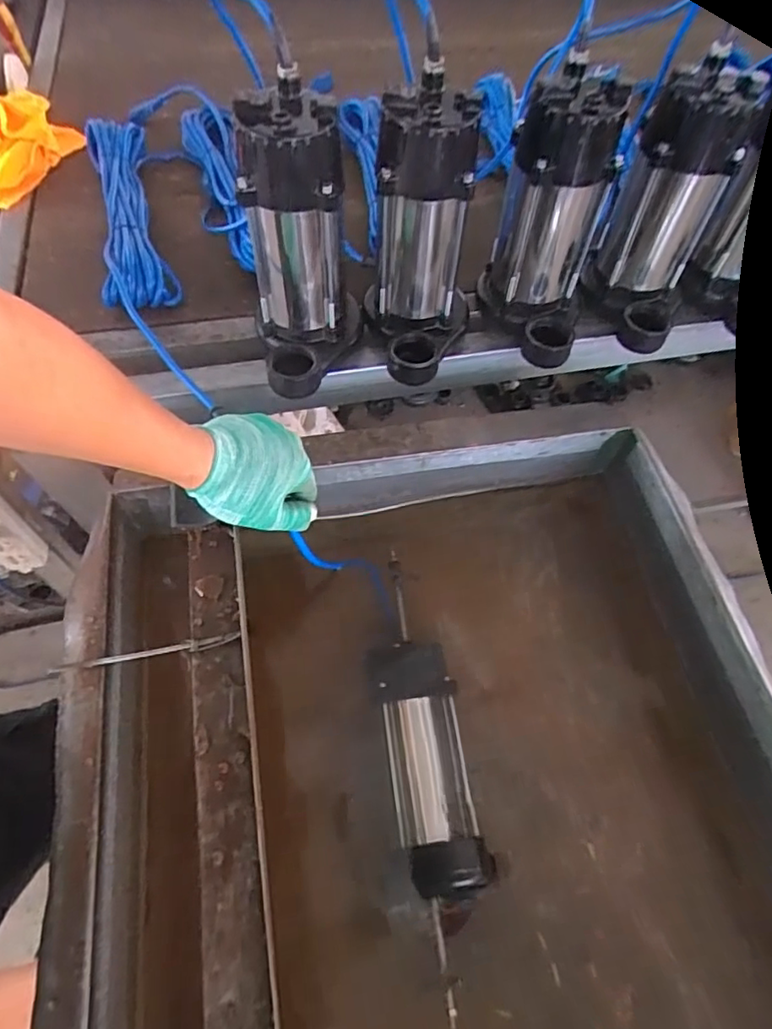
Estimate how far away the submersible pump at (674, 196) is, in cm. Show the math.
Endpoints: (729, 44), (609, 320)
Real size: about 31.6 cm
Apparent size = sqrt((729 - 609)^2 + (320 - 44)^2) = 301 px
Focal length: about 560 px
Depth = focal length * real size / apparent size = 560 * 31.6 / 301 = 58.8 cm
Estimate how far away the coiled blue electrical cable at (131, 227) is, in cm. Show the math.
Endpoints: (124, 121), (144, 309)
Real size: about 23.6 cm
Apparent size = sqrt((144 - 124)^2 + (309 - 121)^2) = 189 px
Depth = focal length * real size / apparent size = 560 * 23.6 / 189 = 69.9 cm
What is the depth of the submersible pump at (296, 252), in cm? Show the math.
Endpoints: (277, 66), (315, 392)
Real size: about 32.4 cm
Apparent size = sqrt((315 - 277)^2 + (392 - 66)^2) = 328 px
Depth = focal length * real size / apparent size = 560 * 32.4 / 328 = 55.3 cm
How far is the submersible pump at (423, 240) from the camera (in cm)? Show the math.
Endpoints: (433, 59), (413, 386)
Real size: about 32.9 cm
Apparent size = sqrt((433 - 413)^2 + (386 - 59)^2) = 328 px
Depth = focal length * real size / apparent size = 560 * 32.9 / 328 = 56.2 cm
